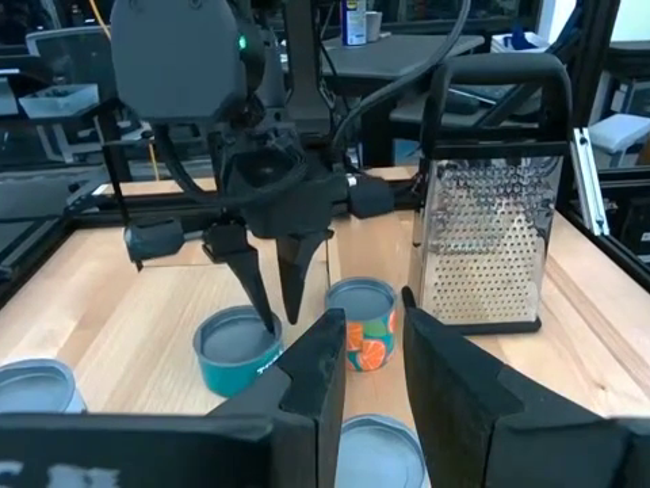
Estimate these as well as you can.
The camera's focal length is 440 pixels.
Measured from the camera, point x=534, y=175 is 354mm away.
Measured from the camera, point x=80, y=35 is 2354mm away.
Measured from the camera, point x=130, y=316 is 399mm away.
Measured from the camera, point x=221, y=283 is 432mm away.
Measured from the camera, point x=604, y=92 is 2896mm away.
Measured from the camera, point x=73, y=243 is 618mm away.
